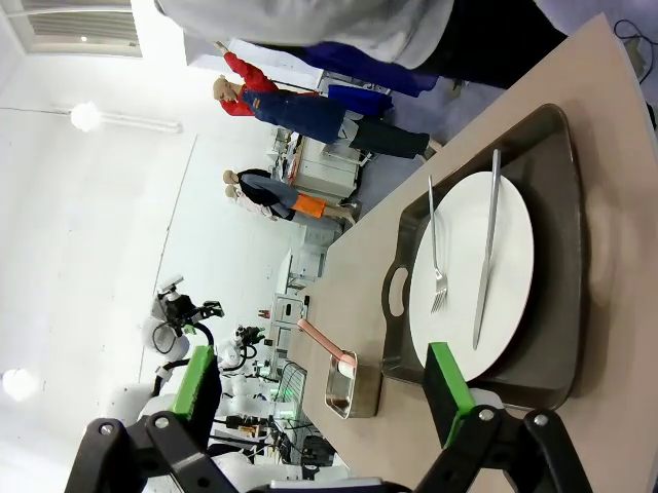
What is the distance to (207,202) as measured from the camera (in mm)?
4668

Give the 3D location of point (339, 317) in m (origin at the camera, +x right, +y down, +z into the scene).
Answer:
(0.025, 0.180, 1.015)

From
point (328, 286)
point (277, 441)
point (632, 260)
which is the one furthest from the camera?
point (277, 441)

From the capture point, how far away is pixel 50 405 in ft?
12.30

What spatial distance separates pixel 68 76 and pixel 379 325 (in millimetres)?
4572

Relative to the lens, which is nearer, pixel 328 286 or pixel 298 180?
pixel 328 286

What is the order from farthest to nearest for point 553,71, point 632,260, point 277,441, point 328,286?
point 277,441
point 328,286
point 553,71
point 632,260

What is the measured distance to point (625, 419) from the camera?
191 mm

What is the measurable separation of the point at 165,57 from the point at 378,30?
309.9 cm

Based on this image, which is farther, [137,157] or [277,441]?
[137,157]

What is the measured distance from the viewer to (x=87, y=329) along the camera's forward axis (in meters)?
4.07

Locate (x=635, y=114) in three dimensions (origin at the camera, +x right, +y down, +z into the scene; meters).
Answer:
(0.262, -0.118, 0.226)

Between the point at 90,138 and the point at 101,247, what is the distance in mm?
1542

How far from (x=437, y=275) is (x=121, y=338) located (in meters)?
4.79

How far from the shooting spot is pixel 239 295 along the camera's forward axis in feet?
15.42

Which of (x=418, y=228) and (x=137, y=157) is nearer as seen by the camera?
(x=418, y=228)

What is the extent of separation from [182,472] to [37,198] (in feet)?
18.33

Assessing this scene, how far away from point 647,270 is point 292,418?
2.13 m

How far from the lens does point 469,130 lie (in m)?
0.52

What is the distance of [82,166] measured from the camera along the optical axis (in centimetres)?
418.0

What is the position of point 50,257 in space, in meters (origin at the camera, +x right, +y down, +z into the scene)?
(-3.713, 0.064, 3.967)

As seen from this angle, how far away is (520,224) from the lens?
34.2 centimetres

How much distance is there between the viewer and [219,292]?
4.63 meters
